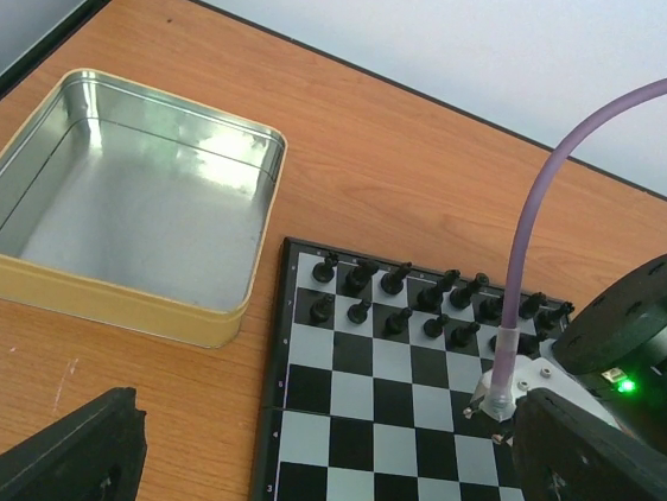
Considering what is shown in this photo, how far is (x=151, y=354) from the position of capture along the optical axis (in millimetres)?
314

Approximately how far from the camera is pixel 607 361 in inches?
5.74

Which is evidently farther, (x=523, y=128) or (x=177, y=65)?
(x=523, y=128)

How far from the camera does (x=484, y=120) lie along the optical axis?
0.639m

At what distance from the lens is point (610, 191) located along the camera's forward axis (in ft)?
2.014

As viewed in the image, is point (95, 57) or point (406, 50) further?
point (406, 50)

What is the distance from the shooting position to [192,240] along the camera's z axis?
0.372 metres

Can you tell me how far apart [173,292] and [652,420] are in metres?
0.296

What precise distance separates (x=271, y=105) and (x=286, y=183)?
0.108 m

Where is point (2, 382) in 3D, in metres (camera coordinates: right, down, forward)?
(-0.202, 0.081, 0.276)

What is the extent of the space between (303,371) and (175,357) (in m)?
0.089

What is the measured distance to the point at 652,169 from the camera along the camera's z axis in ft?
2.171

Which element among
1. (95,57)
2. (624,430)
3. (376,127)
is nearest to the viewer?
(624,430)

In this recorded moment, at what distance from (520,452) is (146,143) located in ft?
1.294

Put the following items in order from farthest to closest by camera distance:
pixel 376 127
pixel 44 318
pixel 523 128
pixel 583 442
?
pixel 523 128, pixel 376 127, pixel 44 318, pixel 583 442

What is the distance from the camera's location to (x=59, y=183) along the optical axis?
36.4cm

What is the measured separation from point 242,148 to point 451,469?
302 mm

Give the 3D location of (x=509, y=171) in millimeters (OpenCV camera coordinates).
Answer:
(213, -96, 564)

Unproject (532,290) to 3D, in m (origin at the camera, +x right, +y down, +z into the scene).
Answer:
(0.199, 0.040, 0.467)

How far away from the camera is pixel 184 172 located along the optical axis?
1.334 ft

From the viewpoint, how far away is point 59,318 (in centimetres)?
30.7

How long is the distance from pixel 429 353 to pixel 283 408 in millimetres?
127

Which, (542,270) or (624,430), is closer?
(624,430)
